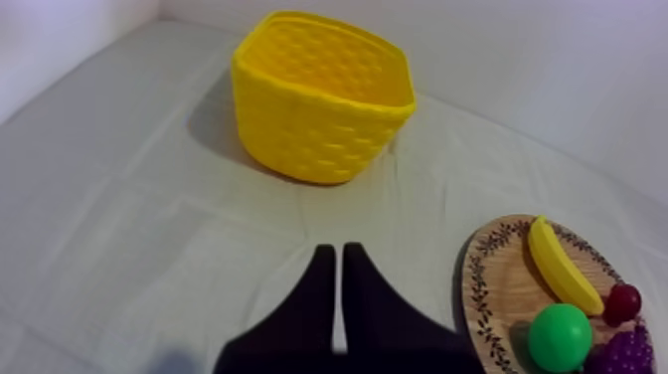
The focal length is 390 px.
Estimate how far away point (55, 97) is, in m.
0.418
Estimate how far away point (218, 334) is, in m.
0.274
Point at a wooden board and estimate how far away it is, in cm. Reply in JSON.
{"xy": [506, 293], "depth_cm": 37.7}
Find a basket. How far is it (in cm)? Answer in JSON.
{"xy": [325, 100], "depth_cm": 33.7}
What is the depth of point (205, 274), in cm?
31.2
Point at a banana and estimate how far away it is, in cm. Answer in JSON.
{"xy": [574, 289], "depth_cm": 37.0}
